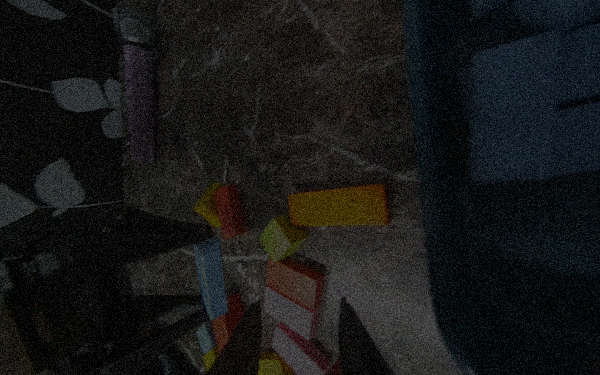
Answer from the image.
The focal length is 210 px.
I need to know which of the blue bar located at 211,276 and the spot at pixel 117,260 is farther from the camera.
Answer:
the blue bar located at 211,276
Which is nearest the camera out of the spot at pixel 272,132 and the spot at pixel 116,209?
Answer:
the spot at pixel 116,209
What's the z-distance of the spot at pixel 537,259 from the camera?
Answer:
4.6 in
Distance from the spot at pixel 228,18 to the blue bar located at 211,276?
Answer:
11.0 in
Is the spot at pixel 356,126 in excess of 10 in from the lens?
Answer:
no
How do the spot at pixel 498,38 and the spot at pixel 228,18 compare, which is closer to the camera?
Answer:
the spot at pixel 498,38
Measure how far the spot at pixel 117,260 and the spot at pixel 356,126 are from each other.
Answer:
7.4 in
